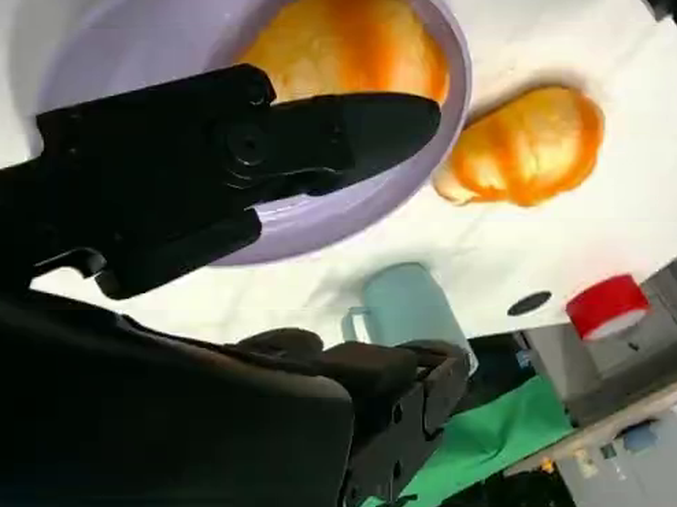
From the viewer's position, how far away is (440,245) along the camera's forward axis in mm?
444

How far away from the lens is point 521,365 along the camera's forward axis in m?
1.098

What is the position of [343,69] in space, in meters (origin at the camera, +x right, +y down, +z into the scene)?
(0.002, -0.073, 0.214)

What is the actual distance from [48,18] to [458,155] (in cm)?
21.8

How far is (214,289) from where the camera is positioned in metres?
0.394

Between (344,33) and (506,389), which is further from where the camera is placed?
(506,389)

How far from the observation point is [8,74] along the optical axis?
21.1 centimetres

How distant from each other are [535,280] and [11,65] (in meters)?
0.512

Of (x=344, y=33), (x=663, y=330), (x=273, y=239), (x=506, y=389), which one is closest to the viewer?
(x=344, y=33)

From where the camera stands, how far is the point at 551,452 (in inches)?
81.81

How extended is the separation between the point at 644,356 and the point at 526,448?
1.066 m

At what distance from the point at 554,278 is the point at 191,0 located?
0.507 meters

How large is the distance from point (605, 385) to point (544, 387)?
1.116 meters

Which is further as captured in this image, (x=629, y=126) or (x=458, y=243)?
(x=458, y=243)

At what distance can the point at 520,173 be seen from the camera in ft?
1.043

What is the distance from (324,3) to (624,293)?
58.6 centimetres

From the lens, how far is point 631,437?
6.649ft

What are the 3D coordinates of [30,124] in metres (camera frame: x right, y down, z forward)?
(-0.129, -0.055, 0.233)

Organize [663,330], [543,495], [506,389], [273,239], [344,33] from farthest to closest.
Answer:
[543,495], [663,330], [506,389], [273,239], [344,33]

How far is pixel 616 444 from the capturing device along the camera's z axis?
219.4 centimetres

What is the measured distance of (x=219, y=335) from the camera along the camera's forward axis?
0.455 metres

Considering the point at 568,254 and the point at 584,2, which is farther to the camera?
the point at 568,254

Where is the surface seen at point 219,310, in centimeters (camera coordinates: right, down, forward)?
(-9.1, 4.4, 42.1)
